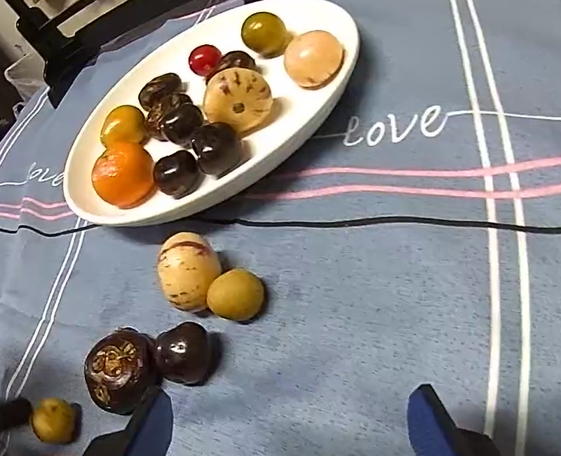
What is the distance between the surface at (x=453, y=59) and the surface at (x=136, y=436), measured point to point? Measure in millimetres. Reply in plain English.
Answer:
From the surface at (x=453, y=59) to the surface at (x=136, y=436) it is 272 millimetres.
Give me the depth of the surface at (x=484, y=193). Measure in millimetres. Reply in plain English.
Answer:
The depth of the surface at (x=484, y=193) is 190 millimetres.
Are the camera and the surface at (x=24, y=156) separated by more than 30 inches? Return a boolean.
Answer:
false
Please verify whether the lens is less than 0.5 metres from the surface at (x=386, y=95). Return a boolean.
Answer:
true
